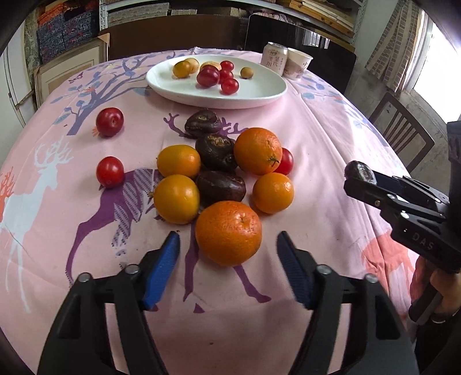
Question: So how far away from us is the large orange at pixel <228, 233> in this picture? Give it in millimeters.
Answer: 104 millimeters

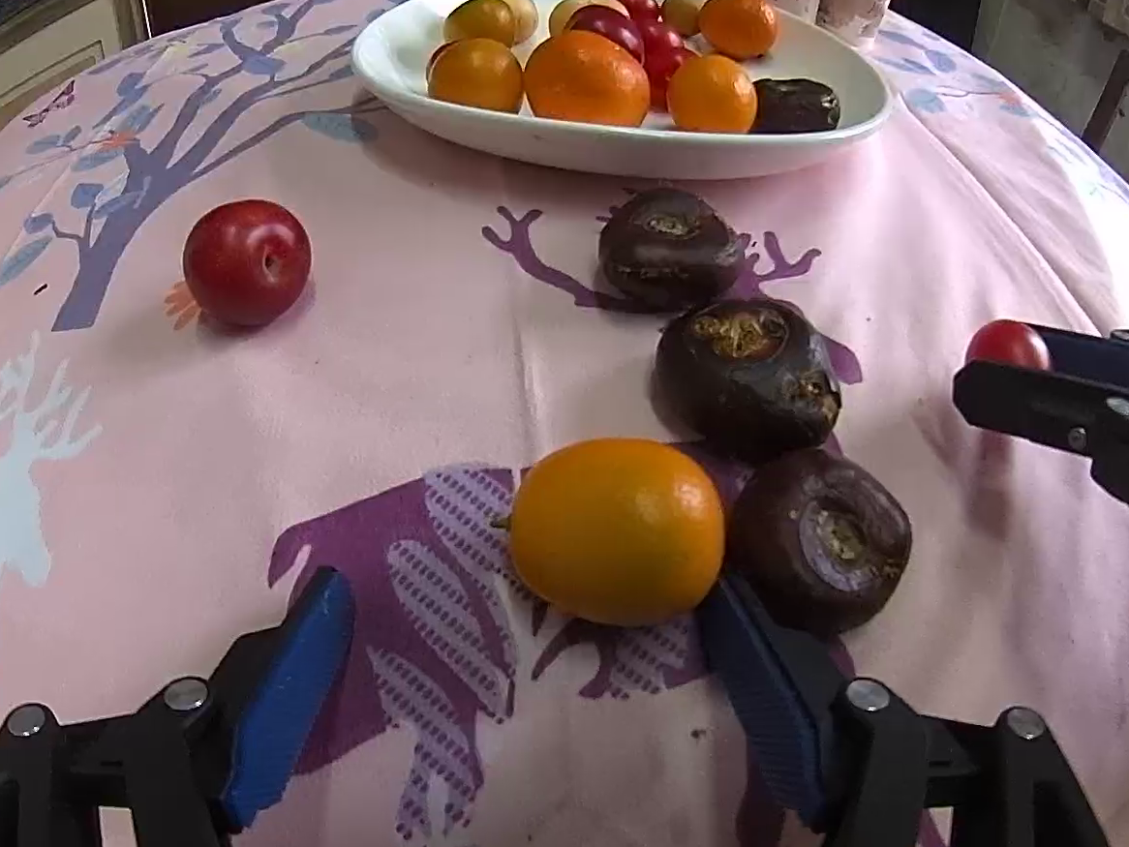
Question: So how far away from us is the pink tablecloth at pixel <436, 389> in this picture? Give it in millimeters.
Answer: 152 millimeters

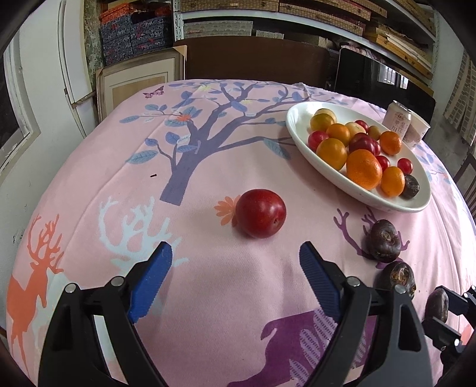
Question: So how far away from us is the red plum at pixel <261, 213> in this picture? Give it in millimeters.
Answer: 128 millimeters

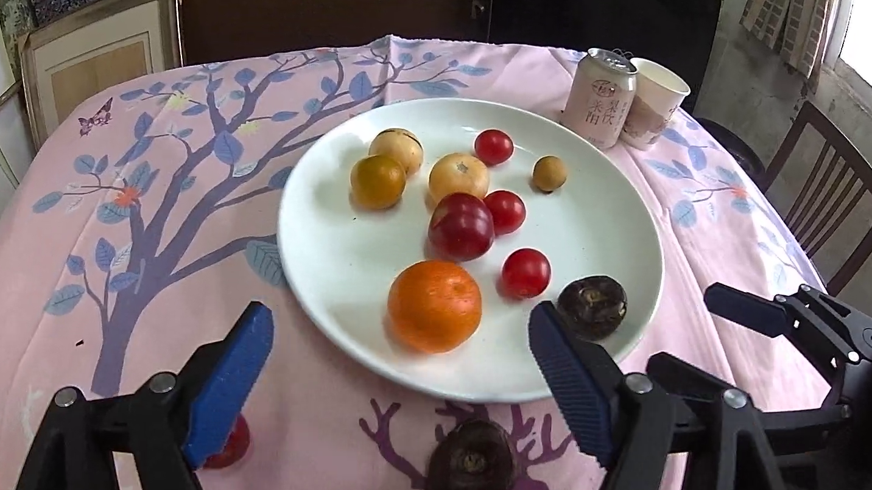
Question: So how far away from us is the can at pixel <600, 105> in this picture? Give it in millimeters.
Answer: 307 millimeters

